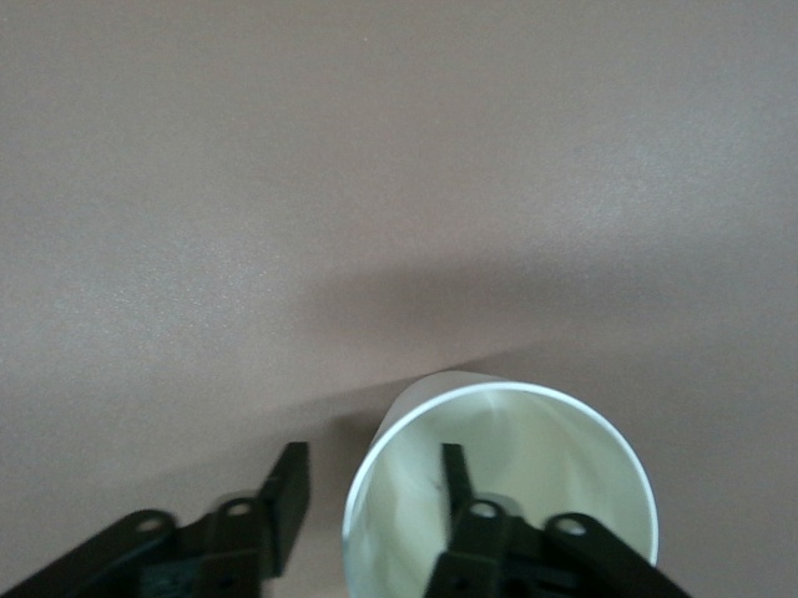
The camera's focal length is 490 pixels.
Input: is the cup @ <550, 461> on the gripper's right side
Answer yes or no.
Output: yes
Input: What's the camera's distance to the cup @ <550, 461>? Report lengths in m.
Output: Estimated at 0.174 metres.
